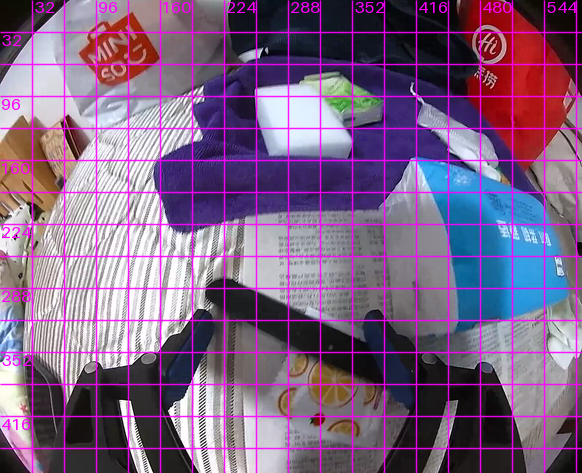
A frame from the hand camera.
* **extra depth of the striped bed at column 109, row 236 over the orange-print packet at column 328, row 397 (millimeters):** 45
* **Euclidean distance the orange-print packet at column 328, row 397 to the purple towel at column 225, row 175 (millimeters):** 130
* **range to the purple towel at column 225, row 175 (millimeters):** 114
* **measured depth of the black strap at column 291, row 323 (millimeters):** 111
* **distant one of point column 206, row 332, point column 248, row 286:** point column 248, row 286
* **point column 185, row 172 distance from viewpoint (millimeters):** 113
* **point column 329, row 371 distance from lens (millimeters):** 102
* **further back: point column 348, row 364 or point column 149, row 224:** point column 149, row 224
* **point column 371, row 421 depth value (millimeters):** 89
